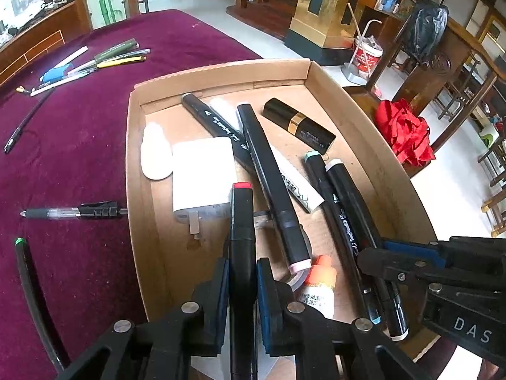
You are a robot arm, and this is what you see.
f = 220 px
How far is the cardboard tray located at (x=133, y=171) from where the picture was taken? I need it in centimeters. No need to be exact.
15cm
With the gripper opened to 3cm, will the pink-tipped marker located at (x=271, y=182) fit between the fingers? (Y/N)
Y
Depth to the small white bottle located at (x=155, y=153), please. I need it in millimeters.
165mm
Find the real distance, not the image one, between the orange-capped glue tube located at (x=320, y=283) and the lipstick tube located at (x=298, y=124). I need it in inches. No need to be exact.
5in
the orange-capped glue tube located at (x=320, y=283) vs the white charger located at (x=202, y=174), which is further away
the white charger
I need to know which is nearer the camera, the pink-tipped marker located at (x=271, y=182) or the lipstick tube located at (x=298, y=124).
the pink-tipped marker
